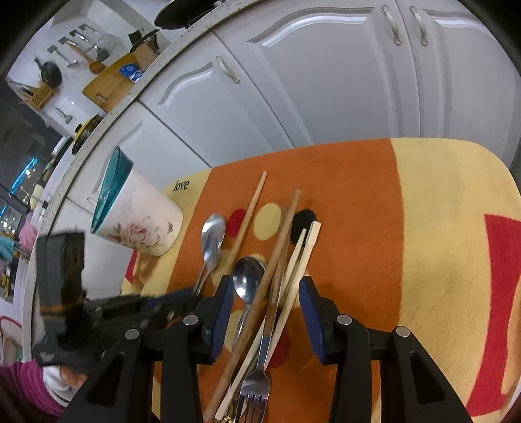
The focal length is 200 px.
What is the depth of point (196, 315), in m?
0.084
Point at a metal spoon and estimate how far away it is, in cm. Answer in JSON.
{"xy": [214, 228], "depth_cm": 20.9}
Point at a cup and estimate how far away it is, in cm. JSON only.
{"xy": [134, 215], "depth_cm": 21.5}
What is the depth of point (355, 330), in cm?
6.8
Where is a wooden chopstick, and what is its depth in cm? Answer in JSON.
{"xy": [252, 316], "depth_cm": 14.6}
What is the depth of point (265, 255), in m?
0.186
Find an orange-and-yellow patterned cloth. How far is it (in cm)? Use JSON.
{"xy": [418, 246], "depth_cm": 11.6}
